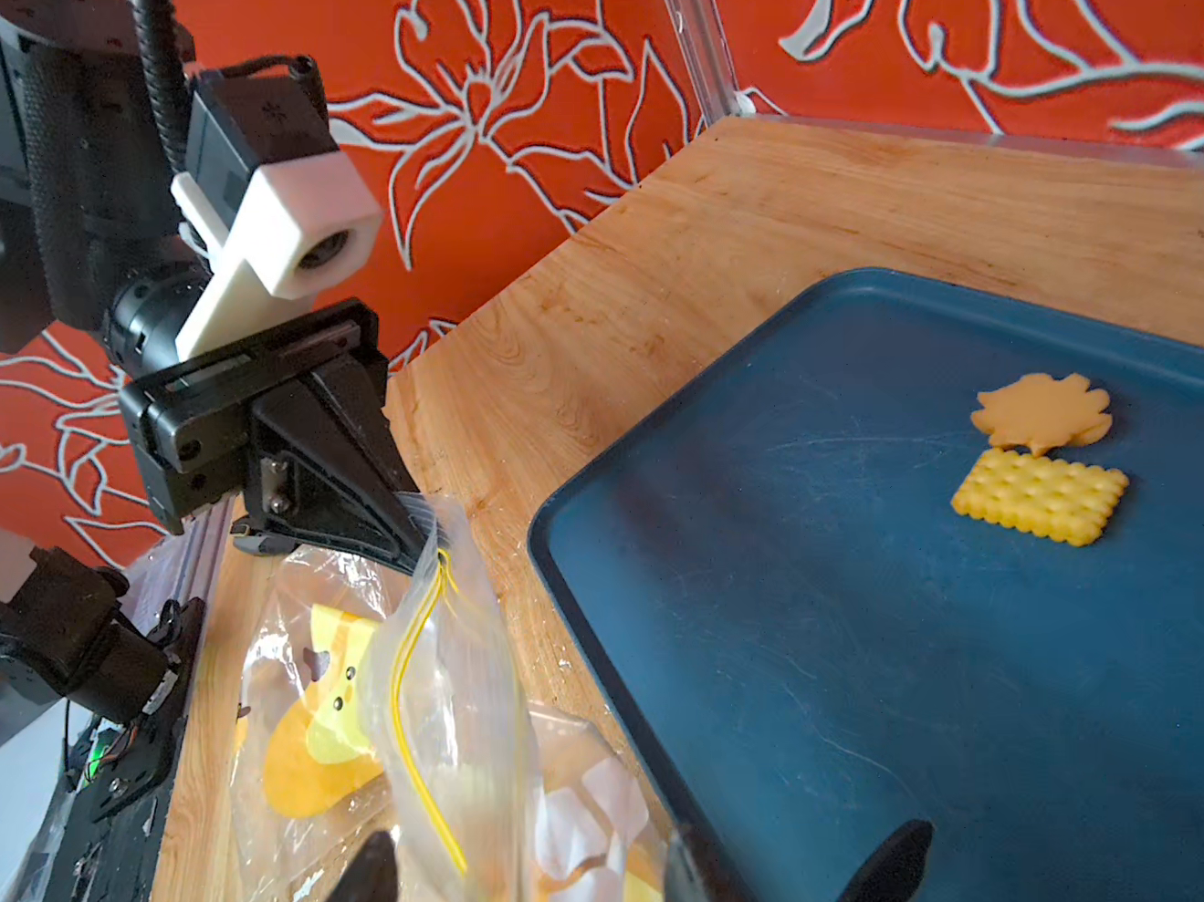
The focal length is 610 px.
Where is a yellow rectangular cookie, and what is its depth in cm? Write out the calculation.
Pixel: (1041, 495)
Edges: (1028, 532), (1048, 458)
Span in the image = sqrt((1048 - 1028)**2 + (532 - 458)**2) = 77 px
Physical span ~ 3.1 cm
Depth = focal length * physical span / span in the image = 610 * 3.1 / 77 = 24.6 cm
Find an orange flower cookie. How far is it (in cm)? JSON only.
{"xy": [1041, 412], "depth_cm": 25.8}
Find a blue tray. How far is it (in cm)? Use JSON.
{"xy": [1132, 716], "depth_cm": 19.4}
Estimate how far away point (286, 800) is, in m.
0.34
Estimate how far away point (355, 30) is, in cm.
60.3
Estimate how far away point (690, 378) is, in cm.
43.0
